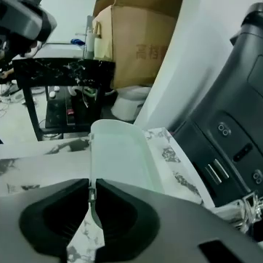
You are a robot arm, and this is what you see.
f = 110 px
If I'm looking through this camera, how far away is the spot at pixel (22, 61)? Roughly is fine.
256 mm
At what distance from the camera does the marble sink at pixel (19, 169) appear? Roughly is fine.
102 mm
Which is the more distant of the spot at pixel (88, 103) and the spot at pixel (149, 42)?
The spot at pixel (88, 103)
depth of the spot at pixel (1, 80)
Roughly is fine.
809 mm
What's the depth to the spot at pixel (189, 186)? Roughly is fine.
233 mm
What's the range from the camera to the spot at pixel (138, 93)? Roughly is fine.
868 mm
What is the direct line distance between the marble sink at pixel (19, 169) and the spot at pixel (136, 89)? Roughly is fine.
845 mm
